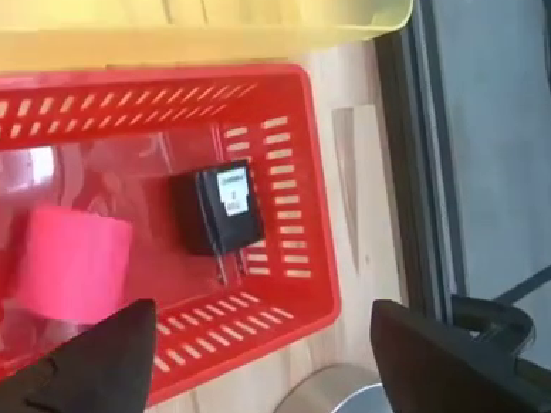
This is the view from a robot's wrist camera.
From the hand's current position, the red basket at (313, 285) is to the right.
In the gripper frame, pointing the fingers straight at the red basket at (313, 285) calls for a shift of 3.1 cm to the right and 4.0 cm down.
